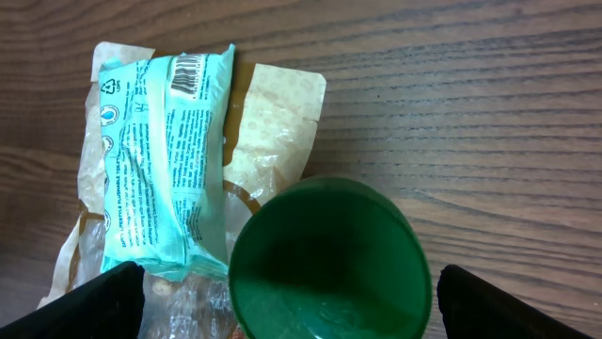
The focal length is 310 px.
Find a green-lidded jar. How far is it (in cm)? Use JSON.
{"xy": [331, 276], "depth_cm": 9.7}
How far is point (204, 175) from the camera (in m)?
0.153
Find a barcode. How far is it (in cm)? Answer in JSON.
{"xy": [184, 84], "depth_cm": 15.9}
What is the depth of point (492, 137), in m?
0.164
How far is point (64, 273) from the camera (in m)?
0.187
